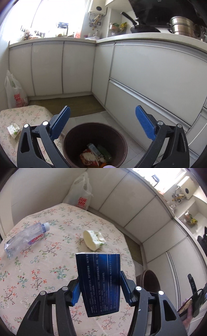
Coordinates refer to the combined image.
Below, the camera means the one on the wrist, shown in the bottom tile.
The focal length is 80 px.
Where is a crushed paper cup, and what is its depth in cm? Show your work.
Pixel: (93, 239)
Opposite edges: (87, 230), (99, 247)
Size in pixels = sqrt((99 - 87)**2 + (247 - 230)**2) = 21 px
True size ~ 8.1 cm
Depth = focal length * true size / size in pixels = 80 * 8.1 / 21 = 30.9 cm
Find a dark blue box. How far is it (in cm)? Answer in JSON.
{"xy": [99, 281], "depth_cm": 9.4}
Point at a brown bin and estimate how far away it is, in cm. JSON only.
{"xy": [151, 281], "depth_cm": 46.7}
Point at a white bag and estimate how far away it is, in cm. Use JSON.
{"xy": [80, 192], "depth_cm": 57.0}
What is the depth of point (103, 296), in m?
0.094
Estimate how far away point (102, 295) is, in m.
0.094
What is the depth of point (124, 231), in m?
1.070
